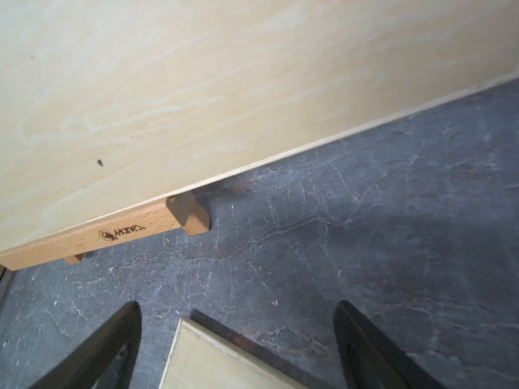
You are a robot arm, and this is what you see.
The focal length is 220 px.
Query: Distance of the pale plywood board near (x=185, y=91) from the lens? Measure in millimetres.
Result: 103 millimetres
Query: left or right to line up w/ the pale plywood board near (x=185, y=91)?
Result: left
